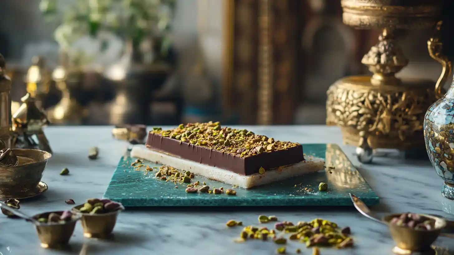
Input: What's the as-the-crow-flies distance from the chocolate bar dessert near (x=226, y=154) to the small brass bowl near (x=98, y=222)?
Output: ~15.9 centimeters
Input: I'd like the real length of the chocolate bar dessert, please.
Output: ~17.4 centimeters
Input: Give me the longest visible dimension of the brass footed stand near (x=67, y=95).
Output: ~12.5 centimeters
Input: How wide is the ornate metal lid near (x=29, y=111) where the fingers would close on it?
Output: ~2.9 centimeters
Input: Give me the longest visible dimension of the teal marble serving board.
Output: ~22.7 centimeters
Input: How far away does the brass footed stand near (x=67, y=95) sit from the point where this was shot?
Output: ~161.3 centimeters
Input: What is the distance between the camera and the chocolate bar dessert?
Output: ~79.6 centimeters
